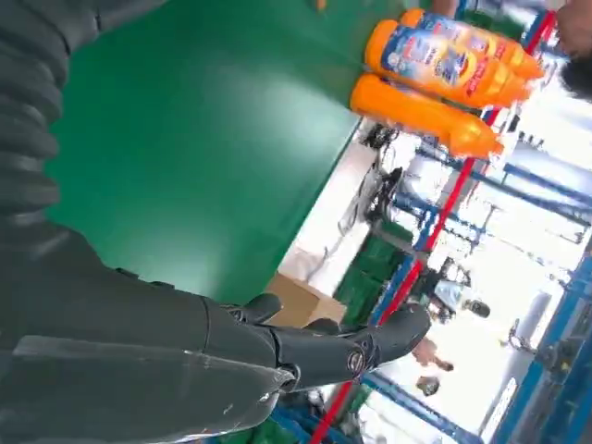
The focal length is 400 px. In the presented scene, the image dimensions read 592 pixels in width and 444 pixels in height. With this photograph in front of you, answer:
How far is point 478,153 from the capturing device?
0.645 metres

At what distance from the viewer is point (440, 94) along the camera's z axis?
0.659 metres

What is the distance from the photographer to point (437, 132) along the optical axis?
658mm

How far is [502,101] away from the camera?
619mm

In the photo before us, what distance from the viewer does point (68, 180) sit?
12.90 inches

